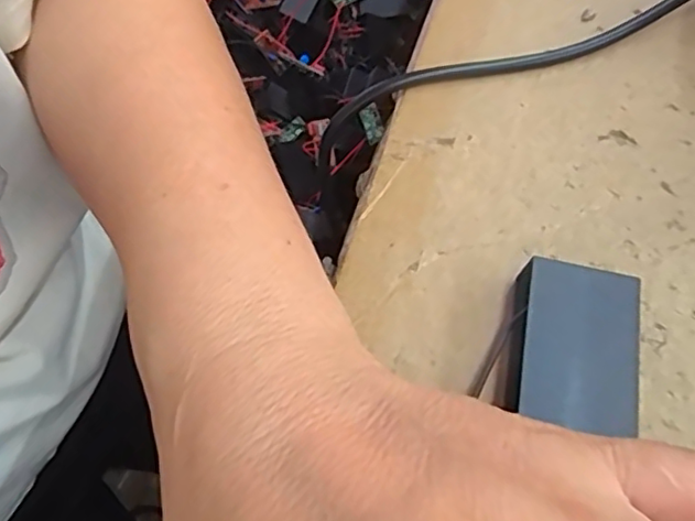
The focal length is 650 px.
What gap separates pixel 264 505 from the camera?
117 millimetres

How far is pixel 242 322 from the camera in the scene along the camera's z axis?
0.480ft

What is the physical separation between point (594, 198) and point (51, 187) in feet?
0.694

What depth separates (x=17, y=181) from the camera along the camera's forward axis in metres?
0.248

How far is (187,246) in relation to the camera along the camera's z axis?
0.511 feet

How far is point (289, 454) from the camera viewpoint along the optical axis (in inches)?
4.86

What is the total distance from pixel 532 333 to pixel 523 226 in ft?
0.143

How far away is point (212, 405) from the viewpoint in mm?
134

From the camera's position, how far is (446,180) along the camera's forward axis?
210 millimetres

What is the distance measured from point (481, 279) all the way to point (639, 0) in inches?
4.97

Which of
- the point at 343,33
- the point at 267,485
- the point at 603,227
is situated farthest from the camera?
the point at 343,33

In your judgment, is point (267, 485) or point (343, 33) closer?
point (267, 485)

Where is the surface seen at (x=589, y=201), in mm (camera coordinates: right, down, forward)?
(75, -19, 209)

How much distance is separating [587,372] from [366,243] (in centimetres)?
7.1

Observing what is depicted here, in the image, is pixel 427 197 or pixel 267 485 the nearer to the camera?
pixel 267 485

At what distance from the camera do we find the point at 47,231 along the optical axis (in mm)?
278

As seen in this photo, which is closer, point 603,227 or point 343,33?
point 603,227

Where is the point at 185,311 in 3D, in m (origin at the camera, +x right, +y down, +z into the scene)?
(-0.037, 0.011, 0.148)

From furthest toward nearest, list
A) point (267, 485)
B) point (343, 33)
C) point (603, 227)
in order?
point (343, 33)
point (603, 227)
point (267, 485)

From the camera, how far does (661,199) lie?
8.24 inches

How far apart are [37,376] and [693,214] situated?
0.253 metres

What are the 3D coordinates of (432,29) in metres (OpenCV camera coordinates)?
(0.030, -0.084, 0.233)

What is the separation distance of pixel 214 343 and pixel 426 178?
0.097m
